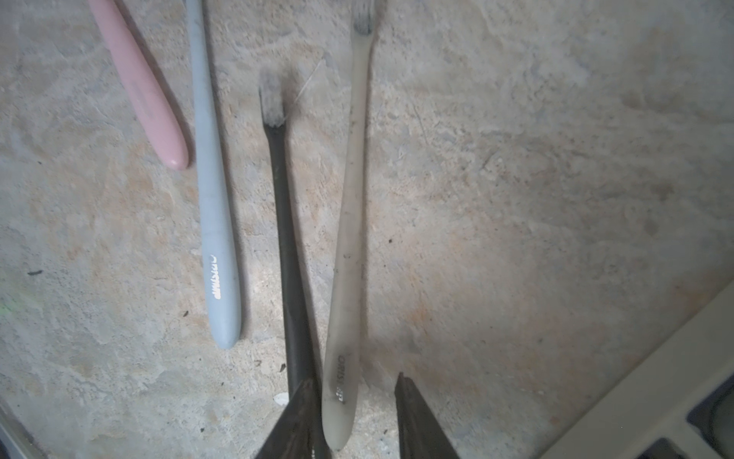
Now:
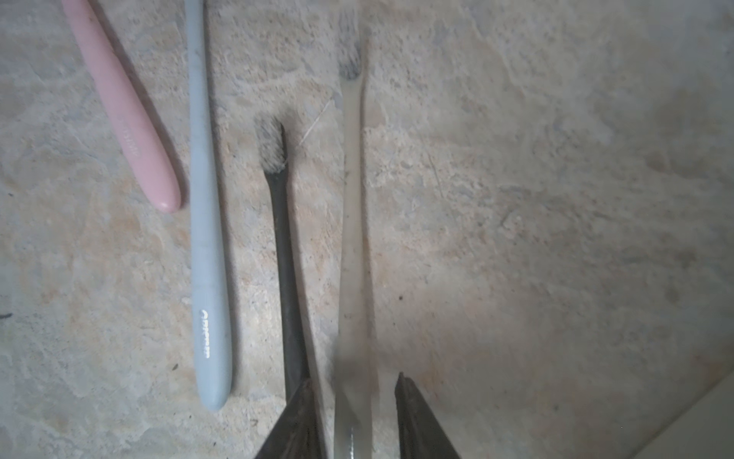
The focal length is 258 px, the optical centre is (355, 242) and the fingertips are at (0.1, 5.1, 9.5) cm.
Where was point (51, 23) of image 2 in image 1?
[72, 5]
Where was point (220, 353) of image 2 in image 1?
[229, 295]
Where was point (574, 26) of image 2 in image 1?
out of view
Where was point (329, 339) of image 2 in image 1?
[325, 282]
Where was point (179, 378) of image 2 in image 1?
[190, 324]
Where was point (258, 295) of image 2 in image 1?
[259, 244]
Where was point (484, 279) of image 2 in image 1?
[468, 219]
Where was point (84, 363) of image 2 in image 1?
[105, 313]
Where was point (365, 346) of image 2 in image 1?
[358, 287]
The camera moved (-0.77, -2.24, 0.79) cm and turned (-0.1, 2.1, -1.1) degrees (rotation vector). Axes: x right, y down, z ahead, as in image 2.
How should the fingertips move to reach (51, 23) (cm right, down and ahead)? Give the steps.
Match in image 1: (72, 5)
Lens distortion: small, but non-square pixels can throw off triangulation
Depth by eye ≈ 12.3 cm
Right of the camera ≈ -14.5 cm
Down from the camera ≈ -9.8 cm
From the fingertips = (right, down, depth) − fingertips = (-14.5, -9.8, 12.3) − (0.1, 5.1, 9.5) = (-14.6, -14.9, 2.8) cm
Between the fingers? no
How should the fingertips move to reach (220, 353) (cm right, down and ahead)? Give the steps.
Match in image 1: (229, 295)
Lens distortion: small
With the camera's turn undone = (229, 295) rotated by (0.1, -2.1, 1.1) degrees = (216, 293)
Shift in y = 293 − 353 = -60 px
Pixels from centre = 293 − 242 = 51 px
Depth = (focal length × move down − pixels from centre × move ahead) ÷ shift = (258 × (-2.24) − 51 × 0.79) ÷ (-60) = (-577.92 − 40.29) ÷ (-60) = -618.21 ÷ (-60) = 10.3 cm
Right of the camera ≈ -5.4 cm
Down from the camera ≈ 4.1 cm
From the fingertips = (right, down, depth) − fingertips = (-5.4, 4.1, 10.3) − (0.1, 5.1, 9.5) = (-5.5, -1.0, 0.8) cm
Between the fingers? no
